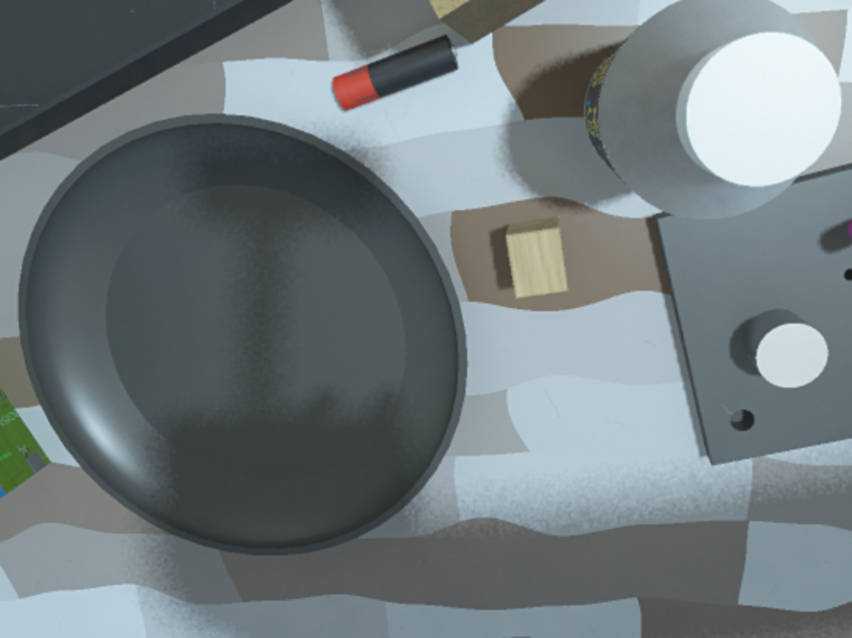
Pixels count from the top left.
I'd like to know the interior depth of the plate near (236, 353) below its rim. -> about 0.018m
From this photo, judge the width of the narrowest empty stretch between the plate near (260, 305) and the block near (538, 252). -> about 0.024m
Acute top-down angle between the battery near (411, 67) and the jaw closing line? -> about 17 degrees
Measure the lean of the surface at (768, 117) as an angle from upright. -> about 90 degrees
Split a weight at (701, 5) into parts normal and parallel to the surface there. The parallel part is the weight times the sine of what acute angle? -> about 62 degrees
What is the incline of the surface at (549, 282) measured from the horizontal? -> about 0 degrees
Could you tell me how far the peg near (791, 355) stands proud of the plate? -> about 0.021m
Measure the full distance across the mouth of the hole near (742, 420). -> about 0.010m
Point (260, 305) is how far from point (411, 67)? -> about 0.128m
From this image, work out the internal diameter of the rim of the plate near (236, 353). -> about 0.199m
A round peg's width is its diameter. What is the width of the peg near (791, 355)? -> about 0.027m
